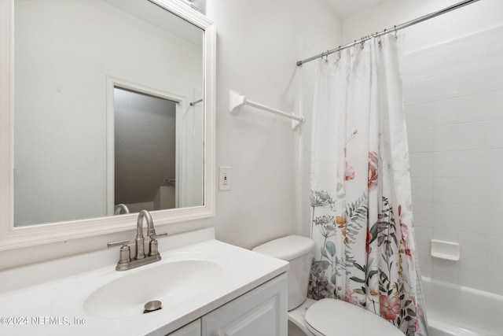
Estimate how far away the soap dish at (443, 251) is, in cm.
169.2
